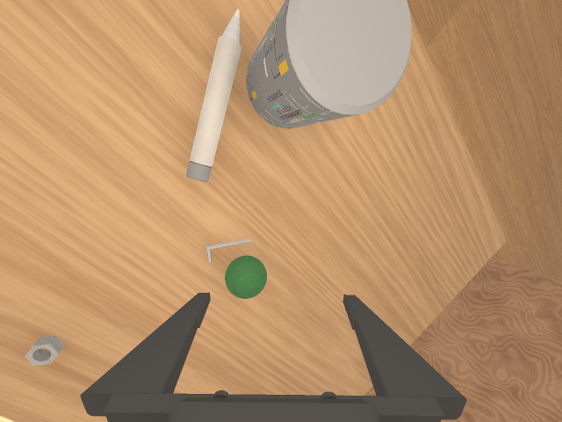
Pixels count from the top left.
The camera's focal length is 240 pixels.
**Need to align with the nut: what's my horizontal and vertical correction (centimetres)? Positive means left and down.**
[20.0, 9.1]

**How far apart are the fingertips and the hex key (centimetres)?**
11.0

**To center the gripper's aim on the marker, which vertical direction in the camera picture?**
up

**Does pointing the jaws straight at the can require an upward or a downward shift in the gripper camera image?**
up

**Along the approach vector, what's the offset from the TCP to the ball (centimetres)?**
6.5

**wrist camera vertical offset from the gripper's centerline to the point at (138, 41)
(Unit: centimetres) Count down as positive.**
-15.1

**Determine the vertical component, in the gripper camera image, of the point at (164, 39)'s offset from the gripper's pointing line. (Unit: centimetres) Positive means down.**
-15.4

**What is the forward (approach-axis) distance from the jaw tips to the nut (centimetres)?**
3.7

